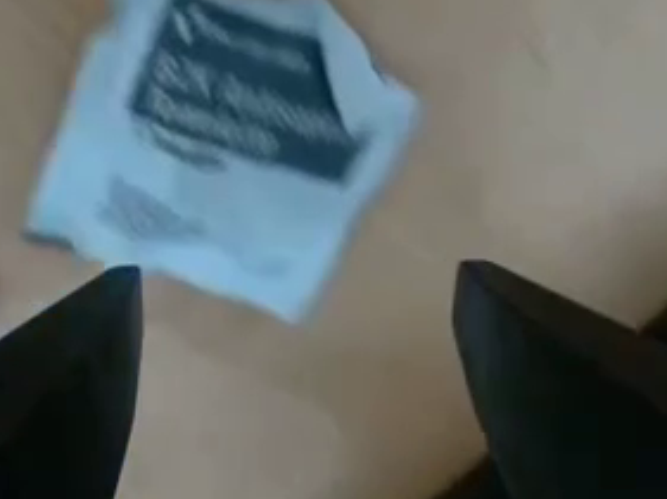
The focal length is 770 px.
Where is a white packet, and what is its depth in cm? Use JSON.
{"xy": [236, 124], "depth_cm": 11.3}
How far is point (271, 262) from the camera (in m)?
0.128
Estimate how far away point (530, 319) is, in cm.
8.4
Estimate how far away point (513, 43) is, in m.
0.112
